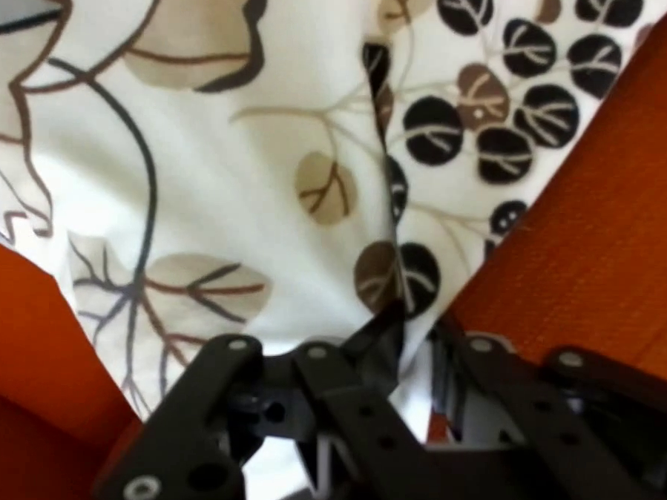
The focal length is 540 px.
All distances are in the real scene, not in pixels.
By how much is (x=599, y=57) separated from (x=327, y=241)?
9.4 centimetres

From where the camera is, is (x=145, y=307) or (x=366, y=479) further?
(x=145, y=307)

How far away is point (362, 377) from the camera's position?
0.412 ft

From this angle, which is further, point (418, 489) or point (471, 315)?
point (471, 315)

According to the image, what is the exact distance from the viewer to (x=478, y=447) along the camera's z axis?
0.322ft

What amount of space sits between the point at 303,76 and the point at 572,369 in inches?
4.01

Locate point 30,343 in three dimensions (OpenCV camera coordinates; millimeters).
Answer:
(-208, 64, 364)

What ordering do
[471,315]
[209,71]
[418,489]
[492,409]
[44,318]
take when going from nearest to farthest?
1. [418,489]
2. [492,409]
3. [209,71]
4. [471,315]
5. [44,318]

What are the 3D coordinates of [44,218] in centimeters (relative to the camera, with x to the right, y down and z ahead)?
(-8.9, -1.0, 16.4)

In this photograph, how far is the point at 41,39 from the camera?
0.153m

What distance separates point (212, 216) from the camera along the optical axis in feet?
0.513

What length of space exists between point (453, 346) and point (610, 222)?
0.120 m

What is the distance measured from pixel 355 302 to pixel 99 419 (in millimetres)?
322

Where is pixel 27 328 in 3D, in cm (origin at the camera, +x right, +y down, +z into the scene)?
(-20.7, 5.3, 36.0)

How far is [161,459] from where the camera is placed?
9.0 centimetres

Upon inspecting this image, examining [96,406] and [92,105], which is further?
[96,406]

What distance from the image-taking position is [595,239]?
21.8cm

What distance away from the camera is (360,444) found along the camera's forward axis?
0.295ft

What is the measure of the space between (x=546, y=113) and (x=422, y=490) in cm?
11.6

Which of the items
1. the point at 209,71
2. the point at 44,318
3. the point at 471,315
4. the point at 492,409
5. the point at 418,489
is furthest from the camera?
the point at 44,318

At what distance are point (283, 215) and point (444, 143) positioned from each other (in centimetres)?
4.9

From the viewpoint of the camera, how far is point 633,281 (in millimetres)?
204

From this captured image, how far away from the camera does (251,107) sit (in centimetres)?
15.4
